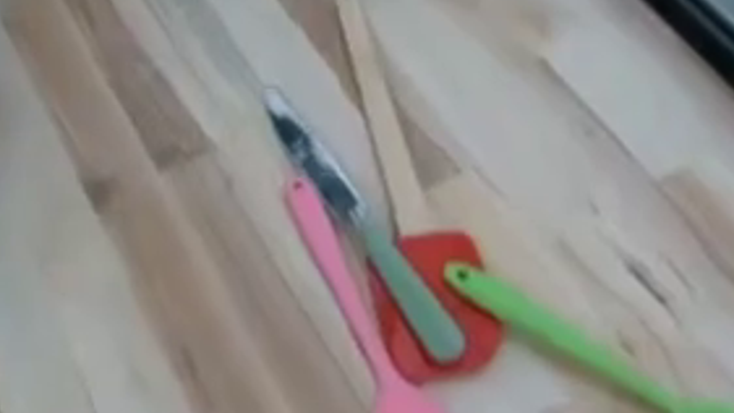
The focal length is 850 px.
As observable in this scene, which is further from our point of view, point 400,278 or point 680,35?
point 680,35

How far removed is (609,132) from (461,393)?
208mm

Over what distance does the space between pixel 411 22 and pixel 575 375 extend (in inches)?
10.64

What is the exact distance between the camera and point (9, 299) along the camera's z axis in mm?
443

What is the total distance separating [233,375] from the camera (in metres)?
0.427

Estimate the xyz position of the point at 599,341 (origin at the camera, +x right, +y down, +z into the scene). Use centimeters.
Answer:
(12.4, 7.3, 45.8)

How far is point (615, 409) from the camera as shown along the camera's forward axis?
43.4 centimetres

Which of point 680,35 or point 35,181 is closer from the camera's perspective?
point 35,181

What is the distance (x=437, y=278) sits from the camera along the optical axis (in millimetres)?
463

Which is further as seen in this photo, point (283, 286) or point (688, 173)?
point (688, 173)

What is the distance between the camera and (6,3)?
0.577 m

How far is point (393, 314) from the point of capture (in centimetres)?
44.9

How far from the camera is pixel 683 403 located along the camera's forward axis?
0.437m

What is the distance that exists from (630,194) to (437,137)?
0.391 ft

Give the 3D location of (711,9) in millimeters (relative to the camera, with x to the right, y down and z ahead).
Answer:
(226, -128, 598)

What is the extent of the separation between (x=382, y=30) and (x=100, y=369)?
298 mm

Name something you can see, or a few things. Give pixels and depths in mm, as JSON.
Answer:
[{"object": "red turner", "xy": [476, 333], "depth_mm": 448}]

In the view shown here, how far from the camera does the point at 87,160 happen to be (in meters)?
0.503
